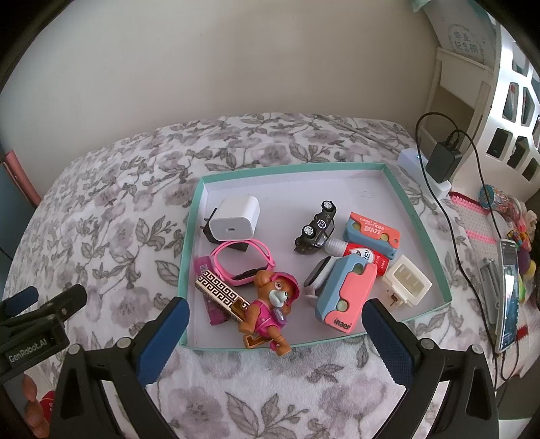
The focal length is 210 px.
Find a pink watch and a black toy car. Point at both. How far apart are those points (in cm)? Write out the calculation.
Pink watch: at (244, 278), depth ≈ 20.9 cm
Black toy car: at (316, 233), depth ≈ 21.5 cm
Offset in the image plane ≈ 8.7 cm
Depth offset = 21.5 - 20.9 = 0.6 cm
Distance = sqrt(offset in the image plane^2 + depth offset^2) = sqrt(8.7^2 + 0.6^2) = 8.7 cm
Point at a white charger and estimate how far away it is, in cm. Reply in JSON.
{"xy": [235, 218], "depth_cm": 18.5}
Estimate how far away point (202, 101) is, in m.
0.460
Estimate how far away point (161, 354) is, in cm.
7.0
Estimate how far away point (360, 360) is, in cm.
16.9
